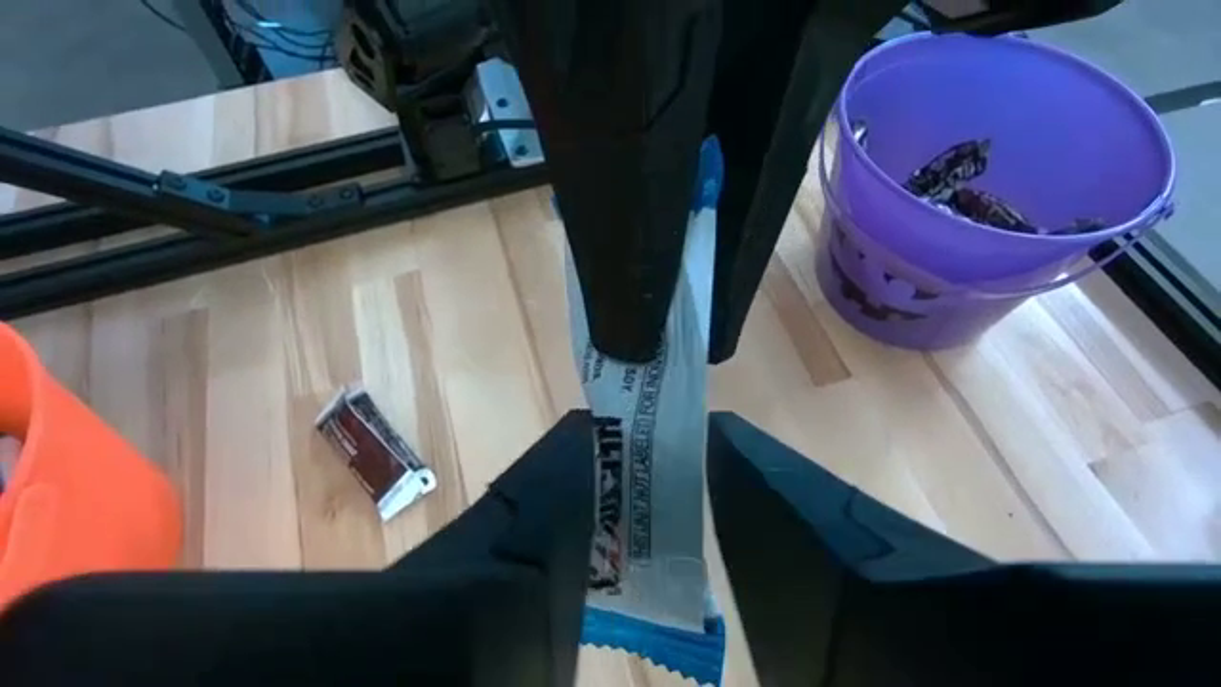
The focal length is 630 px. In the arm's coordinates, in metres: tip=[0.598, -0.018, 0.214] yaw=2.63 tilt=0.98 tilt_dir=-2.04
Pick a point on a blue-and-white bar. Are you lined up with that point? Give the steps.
Blue-and-white bar: pixel (640, 476)
Spot straight below the gripper: (667, 447)
Error right in the image ≈ -0.004 m
Error up in the image ≈ -0.009 m
Image right, in the arm's axes = (cos(yaw), sin(yaw)) = (cos(2.63), sin(2.63)) = (-0.872, 0.490)
Image up, in the arm's axes = (-sin(yaw), cos(yaw)) = (-0.490, -0.872)
Move = error right · image right + error up · image up = -0.004 · (-0.872, 0.490) + (-0.009) · (-0.490, -0.872) = (0.008, 0.006) m
Goal = tip + move = (0.598, -0.018) + (0.008, 0.006) = (0.606, -0.012) m
Length of the move = √(0.008² + 0.006²) = 0.010 m
Lined up (within 0.02 m)? 0.010 < 0.02, so yes
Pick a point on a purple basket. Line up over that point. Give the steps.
Purple basket: pixel (993, 182)
Spot straight below the gripper: (667, 447)
Error right in the image ≈ 0.207 m
Error up in the image ≈ 0.236 m
Image right, in the arm's axes = (cos(yaw), sin(yaw)) = (cos(2.63), sin(2.63)) = (-0.872, 0.490)
Image up, in the arm's axes = (-sin(yaw), cos(yaw)) = (-0.490, -0.872)
Move = error right · image right + error up · image up = 0.207 · (-0.872, 0.490) + 0.236 · (-0.490, -0.872) = (-0.296, -0.104) m
Goal = tip + move = (0.598, -0.018) + (-0.296, -0.104) = (0.302, -0.122) m
Length of the move = √((-0.296)² + (-0.104)²) = 0.314 m
Already lined up (within 0.02 m)? 0.314 ≥ 0.02, so no
